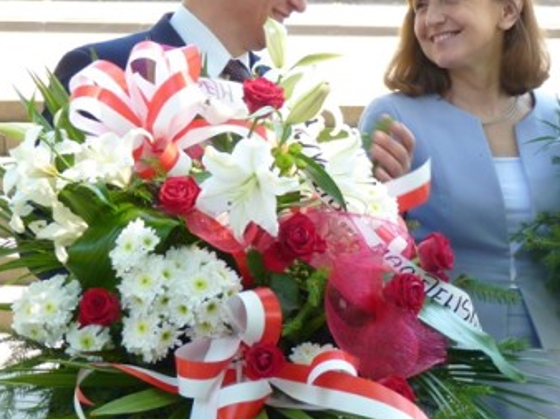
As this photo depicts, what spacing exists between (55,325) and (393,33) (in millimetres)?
15085

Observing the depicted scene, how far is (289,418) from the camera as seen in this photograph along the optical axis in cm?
284

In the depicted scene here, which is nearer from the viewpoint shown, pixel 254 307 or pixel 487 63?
pixel 254 307

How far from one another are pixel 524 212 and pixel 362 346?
104 cm

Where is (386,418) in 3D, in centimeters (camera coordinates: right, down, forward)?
(16, 32, 275)

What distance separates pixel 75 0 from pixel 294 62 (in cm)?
1907

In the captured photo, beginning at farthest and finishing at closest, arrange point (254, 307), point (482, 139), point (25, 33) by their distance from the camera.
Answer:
point (25, 33)
point (482, 139)
point (254, 307)

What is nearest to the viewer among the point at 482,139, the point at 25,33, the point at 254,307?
the point at 254,307

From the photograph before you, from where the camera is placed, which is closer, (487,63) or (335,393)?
(335,393)

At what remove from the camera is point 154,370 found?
2846mm

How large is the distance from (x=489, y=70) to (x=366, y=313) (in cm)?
122

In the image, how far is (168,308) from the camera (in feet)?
9.06

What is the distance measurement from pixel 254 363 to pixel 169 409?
18 centimetres

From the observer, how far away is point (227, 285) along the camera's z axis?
2.77m

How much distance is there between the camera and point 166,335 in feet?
9.07

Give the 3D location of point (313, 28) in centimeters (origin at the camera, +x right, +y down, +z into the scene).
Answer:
(34, -183, 1822)

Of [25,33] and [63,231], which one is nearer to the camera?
[63,231]

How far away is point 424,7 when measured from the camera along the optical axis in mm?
3831

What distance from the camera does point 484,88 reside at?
3912 mm

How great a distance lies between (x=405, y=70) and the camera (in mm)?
3886

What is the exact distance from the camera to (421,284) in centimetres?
285

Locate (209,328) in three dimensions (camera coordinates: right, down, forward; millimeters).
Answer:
(-108, 183, 2782)

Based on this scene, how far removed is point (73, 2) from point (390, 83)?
18.2 metres
